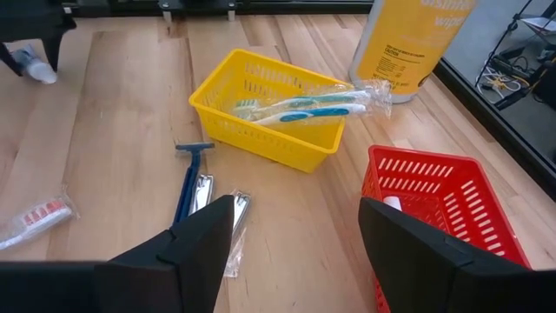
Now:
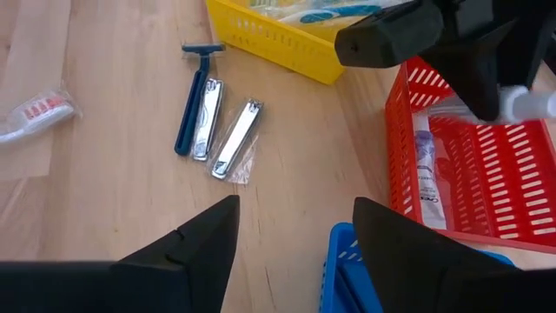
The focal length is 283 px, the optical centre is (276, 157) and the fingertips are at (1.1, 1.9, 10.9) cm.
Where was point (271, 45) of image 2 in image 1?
[256, 142]
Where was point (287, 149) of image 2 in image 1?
[273, 239]
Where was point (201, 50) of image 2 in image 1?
[192, 149]
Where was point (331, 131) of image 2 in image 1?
[314, 217]
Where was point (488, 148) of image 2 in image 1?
[454, 213]
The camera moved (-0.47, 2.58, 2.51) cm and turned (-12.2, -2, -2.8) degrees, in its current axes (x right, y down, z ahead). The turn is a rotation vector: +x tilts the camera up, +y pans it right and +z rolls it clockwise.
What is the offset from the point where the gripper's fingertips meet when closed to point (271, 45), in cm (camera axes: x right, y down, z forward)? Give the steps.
In image 1: (256, 142)
Lens distortion: small
Corrected for the turn = (256, 142) rotated by (12.2, 2, 2.8) degrees = (268, 79)
Shift in y = 79 − 45 = 34 px
Pixels from centre = 79 − 157 = -78 px
Depth = (focal length × move down − pixels from centre × move ahead) / shift = (283 × 2.58 − (-78) × 2.51) / 34 = (730.14 − (-195.78)) / 34 = 925.92 / 34 = 27.2 cm
Right of the camera = (x − centre x) × depth / focal length = (271 − 276) × 27.2 / 283 = -0.5 cm
Down from the camera = (y − centre y) × depth / focal length = (45 − 157) × 27.2 / 283 = -10.8 cm
Offset = (right, down, depth) − fingertips = (-0.5, -10.8, 27.2) − (1.1, 1.9, 10.9) = (-1.6, -12.7, 16.3) cm
Would closing now pinch that exact spot? no
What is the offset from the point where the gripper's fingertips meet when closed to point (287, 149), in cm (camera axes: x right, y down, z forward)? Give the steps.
In image 1: (273, 239)
Lens distortion: small
Corrected for the turn = (273, 239) rotated by (12.2, 2, 2.8) degrees = (280, 177)
Shift in y = 177 − 149 = 28 px
Pixels from centre = 177 − 157 = 20 px
Depth = (focal length × move down − pixels from centre × move ahead) / shift = (283 × 2.58 − 20 × 2.51) / 28 = (730.14 − 50.2) / 28 = 679.94 / 28 = 24.3 cm
Right of the camera = (x − centre x) × depth / focal length = (287 − 276) × 24.3 / 283 = 0.9 cm
Down from the camera = (y − centre y) × depth / focal length = (149 − 157) × 24.3 / 283 = -0.7 cm
Offset = (right, down, depth) − fingertips = (0.9, -0.7, 24.3) − (1.1, 1.9, 10.9) = (-0.2, -2.6, 13.4) cm
Would closing now pinch that exact spot? no
